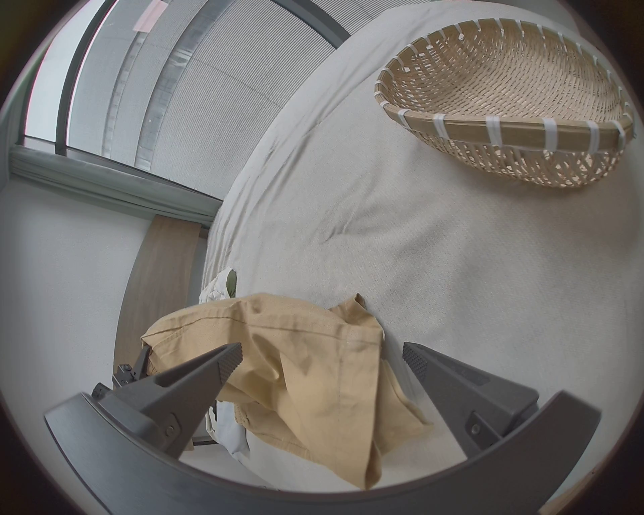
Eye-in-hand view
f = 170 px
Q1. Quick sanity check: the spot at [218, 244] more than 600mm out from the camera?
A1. yes

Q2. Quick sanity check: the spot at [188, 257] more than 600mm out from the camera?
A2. yes

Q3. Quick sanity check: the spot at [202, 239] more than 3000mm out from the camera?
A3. no

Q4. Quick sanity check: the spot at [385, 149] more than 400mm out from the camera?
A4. no

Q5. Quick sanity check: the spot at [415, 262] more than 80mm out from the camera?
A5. yes

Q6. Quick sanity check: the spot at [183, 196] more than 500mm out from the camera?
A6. yes

